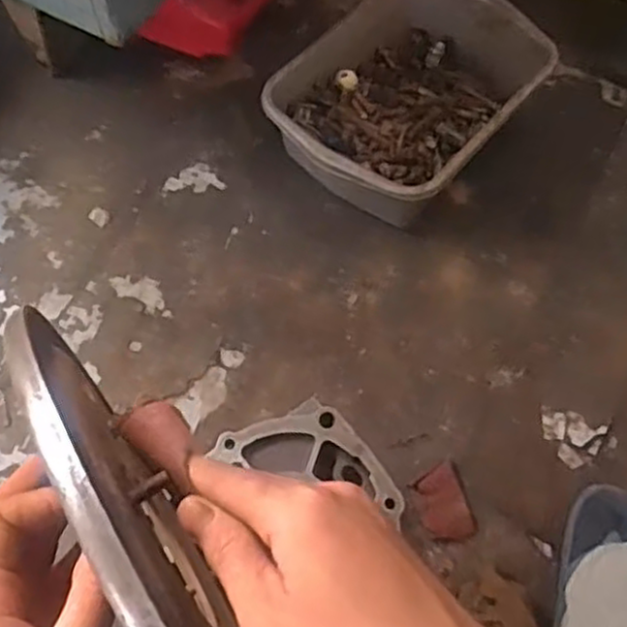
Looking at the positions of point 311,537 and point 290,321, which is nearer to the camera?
point 311,537

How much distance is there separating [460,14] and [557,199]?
287mm

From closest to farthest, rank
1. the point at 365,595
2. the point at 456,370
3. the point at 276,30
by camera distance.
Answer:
the point at 365,595 → the point at 456,370 → the point at 276,30

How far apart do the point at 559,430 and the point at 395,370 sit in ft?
0.647

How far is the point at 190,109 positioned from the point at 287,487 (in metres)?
0.877

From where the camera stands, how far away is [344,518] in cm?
26.0

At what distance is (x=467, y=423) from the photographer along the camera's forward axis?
0.860 m

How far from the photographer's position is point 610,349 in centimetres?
88.6

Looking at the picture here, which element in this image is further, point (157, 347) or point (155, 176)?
point (155, 176)

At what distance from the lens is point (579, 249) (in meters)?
0.946

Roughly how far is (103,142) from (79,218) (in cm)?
12.6

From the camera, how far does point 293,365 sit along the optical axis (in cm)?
87.9

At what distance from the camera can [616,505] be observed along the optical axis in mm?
771

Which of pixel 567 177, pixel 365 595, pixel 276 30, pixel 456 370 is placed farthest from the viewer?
pixel 276 30

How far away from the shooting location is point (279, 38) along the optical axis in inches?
43.18

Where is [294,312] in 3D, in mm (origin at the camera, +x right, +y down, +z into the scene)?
(-24, -1, 910)

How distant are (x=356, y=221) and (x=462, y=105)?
0.224 meters

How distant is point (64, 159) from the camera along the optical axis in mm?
1008

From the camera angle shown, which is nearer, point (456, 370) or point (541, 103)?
point (456, 370)

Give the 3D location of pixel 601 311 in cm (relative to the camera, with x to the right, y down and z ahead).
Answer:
(34.9, -0.2, 90.8)

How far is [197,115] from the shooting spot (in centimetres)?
104.7

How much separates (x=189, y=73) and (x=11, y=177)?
0.298 meters

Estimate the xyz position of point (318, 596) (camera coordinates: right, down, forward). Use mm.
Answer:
(2, 94, 247)
